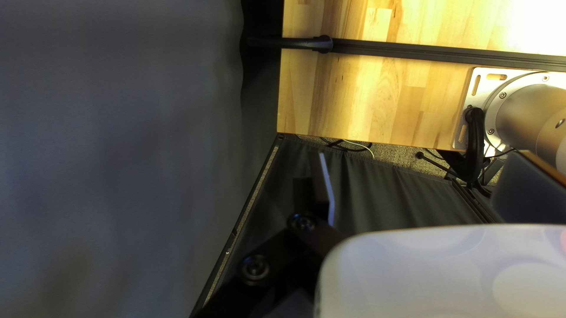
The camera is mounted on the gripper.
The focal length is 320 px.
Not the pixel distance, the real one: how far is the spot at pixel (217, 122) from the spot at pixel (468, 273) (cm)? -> 51.6 cm
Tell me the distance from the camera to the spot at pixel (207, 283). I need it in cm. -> 61.2 cm
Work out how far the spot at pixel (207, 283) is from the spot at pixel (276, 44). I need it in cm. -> 45.8 cm
